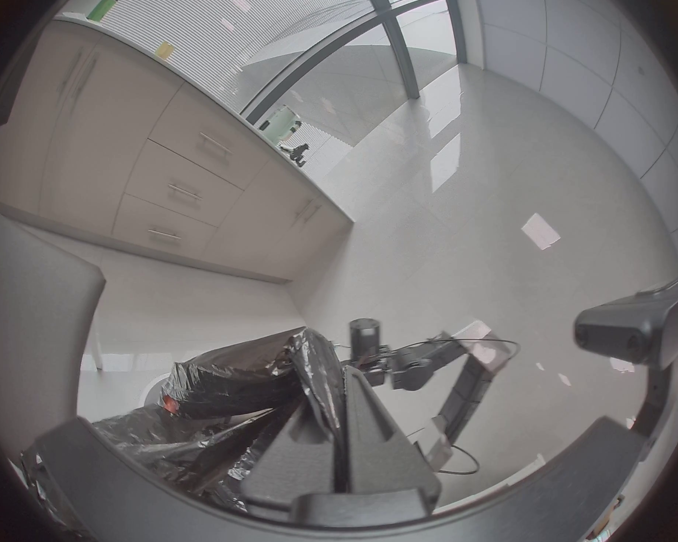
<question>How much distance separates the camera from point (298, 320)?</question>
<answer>1.383 meters</answer>
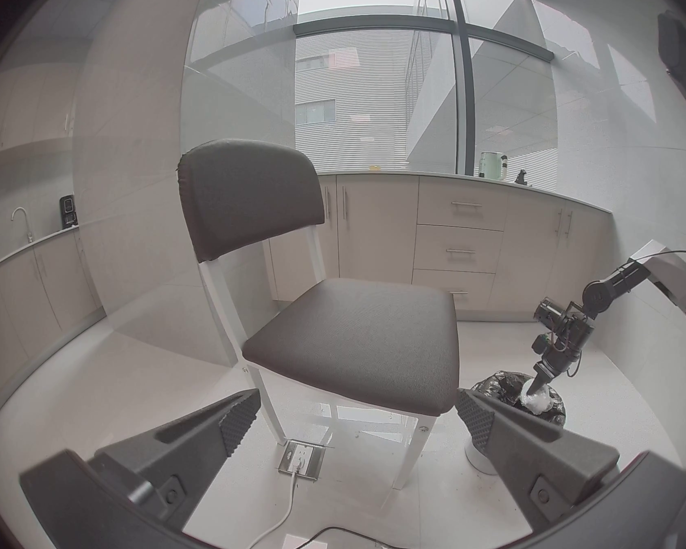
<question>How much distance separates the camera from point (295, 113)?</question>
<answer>1.272 meters</answer>
